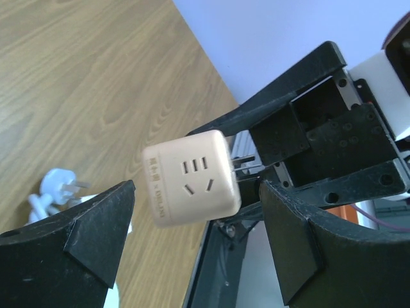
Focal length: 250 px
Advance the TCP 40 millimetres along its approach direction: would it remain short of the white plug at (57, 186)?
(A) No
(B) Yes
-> B
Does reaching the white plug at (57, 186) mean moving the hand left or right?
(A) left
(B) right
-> A
